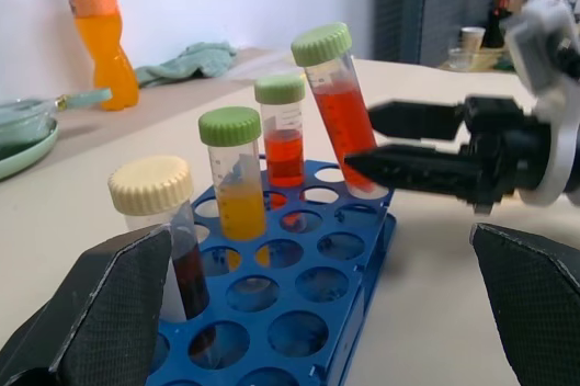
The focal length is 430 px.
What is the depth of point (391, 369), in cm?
21.6
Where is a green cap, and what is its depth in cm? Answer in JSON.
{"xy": [229, 125], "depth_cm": 22.7}
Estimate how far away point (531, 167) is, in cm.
24.6
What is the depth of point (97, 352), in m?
0.064
